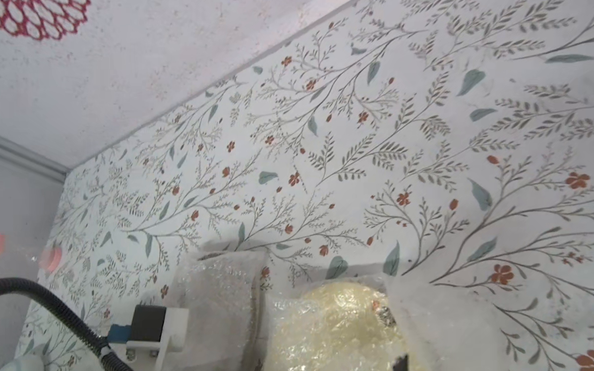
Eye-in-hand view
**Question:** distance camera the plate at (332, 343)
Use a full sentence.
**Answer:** The camera sees the plate at (332, 343) at a depth of 294 mm.

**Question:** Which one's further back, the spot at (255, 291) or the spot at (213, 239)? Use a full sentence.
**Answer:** Of the two, the spot at (255, 291) and the spot at (213, 239), the farther is the spot at (213, 239).

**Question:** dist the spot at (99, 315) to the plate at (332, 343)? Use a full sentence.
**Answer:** The plate at (332, 343) lies at a distance from the spot at (99, 315) of about 422 mm.

